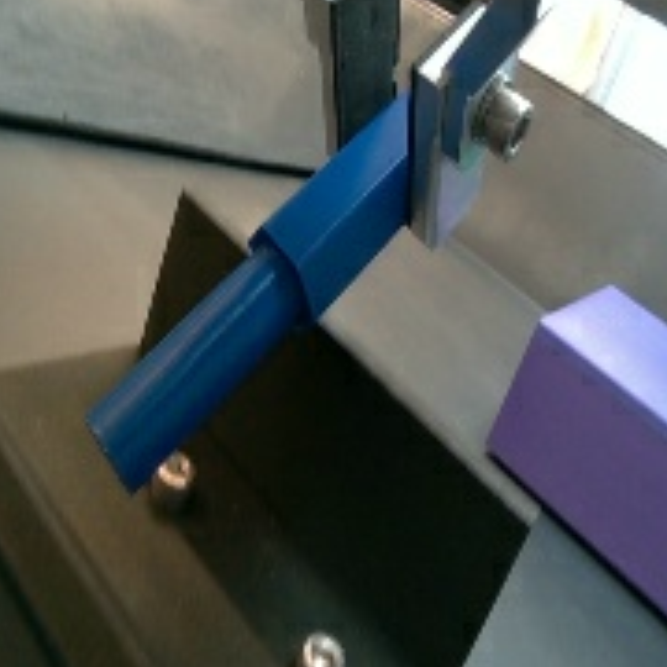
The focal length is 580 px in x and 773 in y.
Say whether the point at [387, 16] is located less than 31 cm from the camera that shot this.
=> Yes.
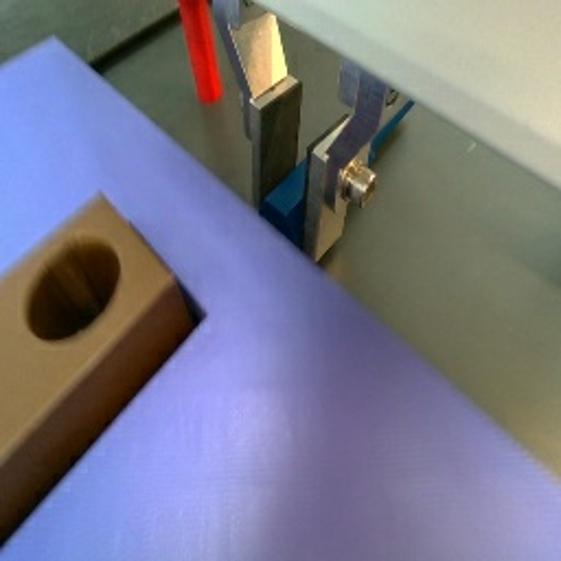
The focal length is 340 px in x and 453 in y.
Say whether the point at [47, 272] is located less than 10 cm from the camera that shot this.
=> Yes.
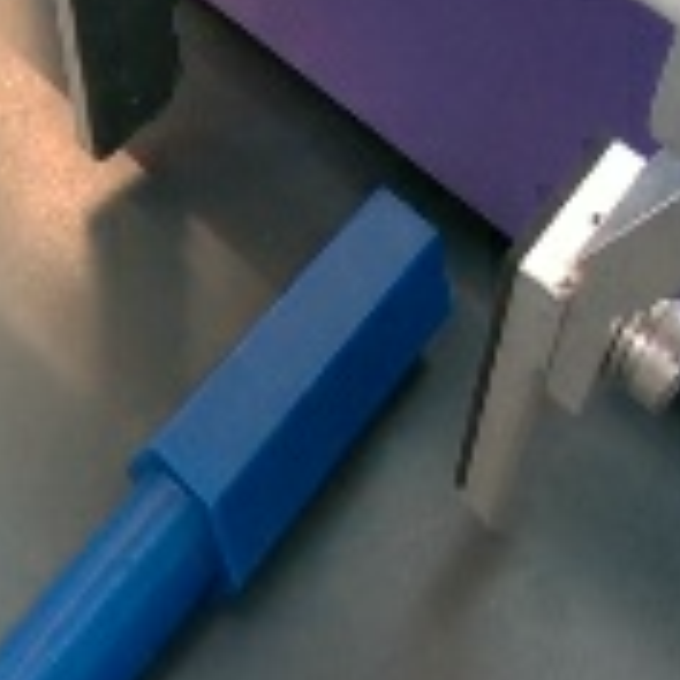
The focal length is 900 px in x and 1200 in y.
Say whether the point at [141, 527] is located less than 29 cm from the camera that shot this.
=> Yes.
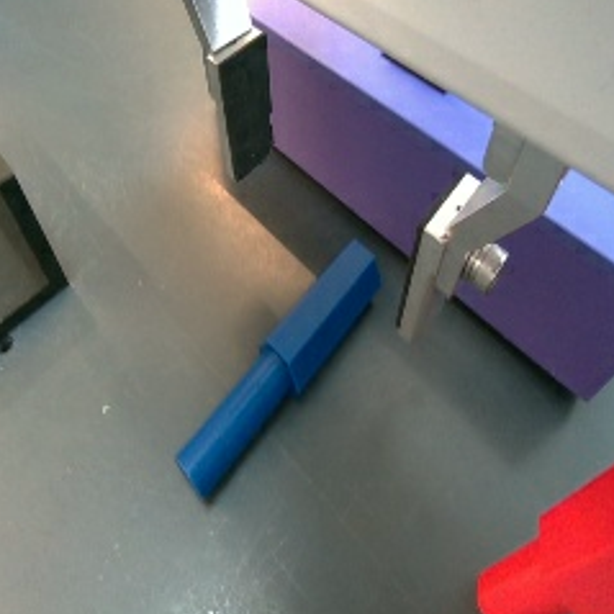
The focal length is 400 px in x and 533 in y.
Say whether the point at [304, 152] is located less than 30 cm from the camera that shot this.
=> Yes.
